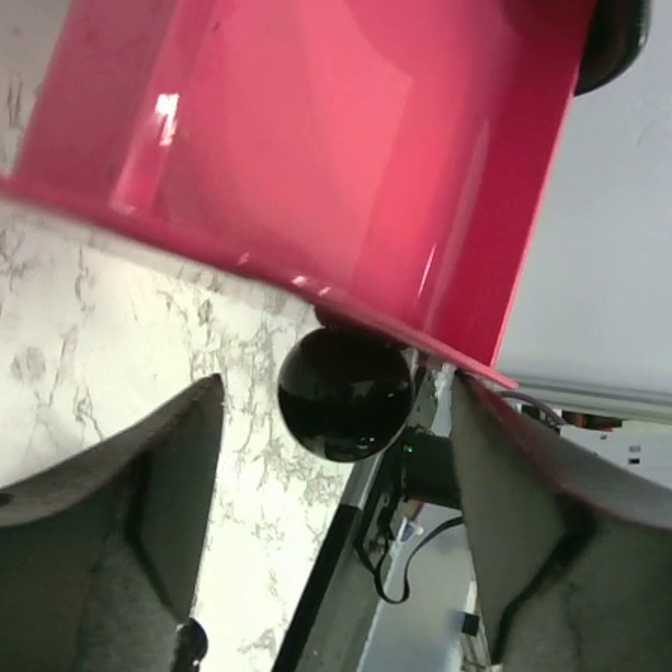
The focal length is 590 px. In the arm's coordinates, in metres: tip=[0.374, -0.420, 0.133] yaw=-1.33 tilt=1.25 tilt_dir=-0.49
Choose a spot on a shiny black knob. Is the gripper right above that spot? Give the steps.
Shiny black knob: at (345, 388)
Spot straight below the gripper: (26, 353)
Offset right in the image: about 0.009 m
Offset up in the image: about -0.003 m
Image right, in the arm's axes = (cos(yaw), sin(yaw)) = (cos(-1.33), sin(-1.33)) = (0.238, -0.971)
Image up, in the arm's axes = (-sin(yaw), cos(yaw)) = (0.971, 0.238)
Move = offset right * image right + offset up * image up = 0.009 * (0.238, -0.971) + (-0.003) * (0.971, 0.238) = (-0.001, -0.009) m
New position = tip + move = (0.374, -0.420) + (-0.001, -0.009) = (0.373, -0.429) m
Length of the move = sqrt((-0.001)^2 + (-0.009)^2) = 0.009 m
Lined up (within 0.02 m)? 0.009 < 0.02, so yes
